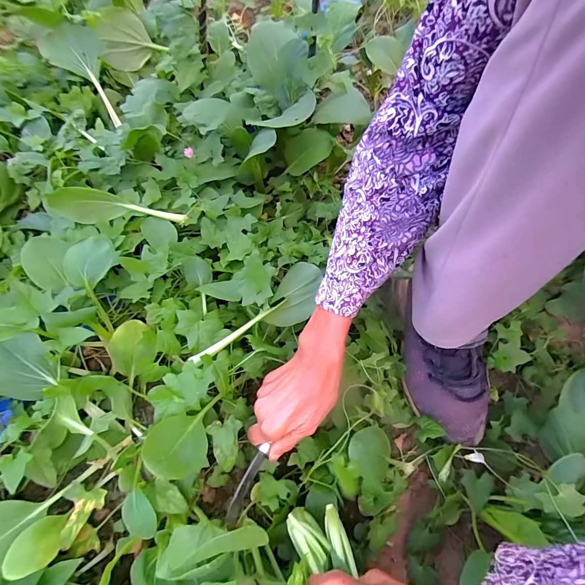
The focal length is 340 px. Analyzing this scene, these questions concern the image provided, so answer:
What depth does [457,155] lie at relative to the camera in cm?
23.5

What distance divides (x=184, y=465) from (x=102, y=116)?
0.57 m

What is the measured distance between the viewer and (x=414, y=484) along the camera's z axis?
0.40 metres

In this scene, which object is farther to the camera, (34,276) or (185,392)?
(34,276)

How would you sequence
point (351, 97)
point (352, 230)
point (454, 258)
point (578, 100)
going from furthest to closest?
point (351, 97), point (352, 230), point (454, 258), point (578, 100)

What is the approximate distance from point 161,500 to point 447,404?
0.32 m

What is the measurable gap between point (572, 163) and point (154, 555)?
1.328ft

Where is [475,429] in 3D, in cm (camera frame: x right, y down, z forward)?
(20.8, 15.5, 38.5)

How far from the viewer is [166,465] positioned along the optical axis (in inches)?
11.22

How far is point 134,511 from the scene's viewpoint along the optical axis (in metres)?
0.31

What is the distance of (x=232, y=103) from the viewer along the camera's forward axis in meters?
0.44

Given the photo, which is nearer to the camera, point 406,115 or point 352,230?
point 406,115

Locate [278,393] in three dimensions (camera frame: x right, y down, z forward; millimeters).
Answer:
(-13, 95, 325)

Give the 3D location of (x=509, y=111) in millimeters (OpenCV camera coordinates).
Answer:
(111, -93, 169)

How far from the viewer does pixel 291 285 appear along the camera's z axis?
1.343 feet

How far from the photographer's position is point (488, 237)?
0.21 meters

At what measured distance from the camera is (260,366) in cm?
38.6

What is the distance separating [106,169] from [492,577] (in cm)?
54.5

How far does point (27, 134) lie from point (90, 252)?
10.50 inches

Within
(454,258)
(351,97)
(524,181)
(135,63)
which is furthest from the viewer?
(135,63)

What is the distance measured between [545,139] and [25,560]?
0.47 m

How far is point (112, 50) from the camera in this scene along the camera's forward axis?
1.928 ft

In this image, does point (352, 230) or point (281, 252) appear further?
point (281, 252)
